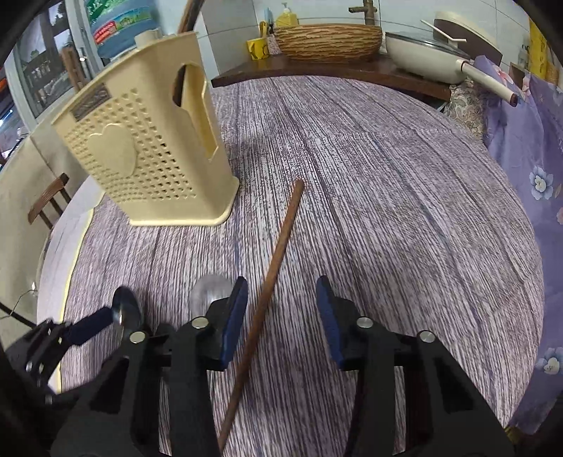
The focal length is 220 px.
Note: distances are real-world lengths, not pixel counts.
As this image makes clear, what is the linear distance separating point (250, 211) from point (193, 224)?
5.4 cm

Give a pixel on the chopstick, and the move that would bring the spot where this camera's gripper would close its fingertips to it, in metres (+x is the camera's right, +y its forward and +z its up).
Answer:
(285, 225), offset (0.001, 0.042, 0.038)

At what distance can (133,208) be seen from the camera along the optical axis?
0.186 metres

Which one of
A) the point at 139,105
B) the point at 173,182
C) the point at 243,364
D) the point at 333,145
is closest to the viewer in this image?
the point at 139,105

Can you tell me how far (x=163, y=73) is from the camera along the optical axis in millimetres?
85

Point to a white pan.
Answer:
(429,53)

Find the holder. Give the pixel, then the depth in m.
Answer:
[148, 158], 0.129 m

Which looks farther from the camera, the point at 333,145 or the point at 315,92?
the point at 315,92

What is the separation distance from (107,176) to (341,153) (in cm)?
23.9

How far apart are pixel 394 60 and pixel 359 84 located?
10.70 inches

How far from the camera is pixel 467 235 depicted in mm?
141

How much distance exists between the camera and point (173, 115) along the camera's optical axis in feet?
0.346

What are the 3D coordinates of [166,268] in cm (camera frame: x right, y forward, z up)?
(-10.0, 16.6, -3.6)

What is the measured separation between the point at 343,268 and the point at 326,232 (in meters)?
0.034

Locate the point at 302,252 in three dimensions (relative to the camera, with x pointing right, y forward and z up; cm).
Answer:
(1.5, 15.9, -1.9)

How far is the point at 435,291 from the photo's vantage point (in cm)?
12.1

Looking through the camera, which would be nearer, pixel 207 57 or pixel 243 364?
pixel 243 364

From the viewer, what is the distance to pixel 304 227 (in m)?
0.172

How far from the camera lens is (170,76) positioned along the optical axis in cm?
9.1

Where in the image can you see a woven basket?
[327,39]

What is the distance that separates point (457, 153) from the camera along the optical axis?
20.6 centimetres
